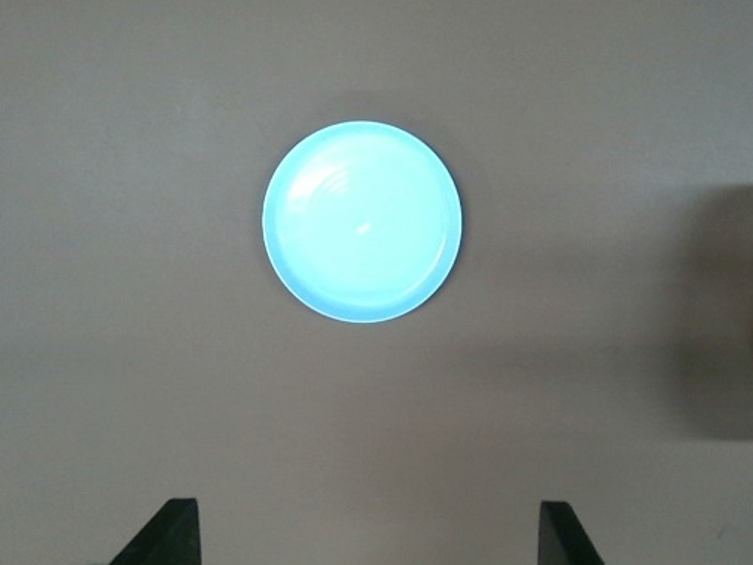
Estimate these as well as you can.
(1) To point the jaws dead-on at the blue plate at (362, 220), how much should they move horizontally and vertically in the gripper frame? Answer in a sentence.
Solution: Move the gripper 3.1 centimeters to the left and 11.8 centimeters up.
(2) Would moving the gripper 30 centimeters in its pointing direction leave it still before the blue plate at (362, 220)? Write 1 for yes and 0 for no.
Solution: 1
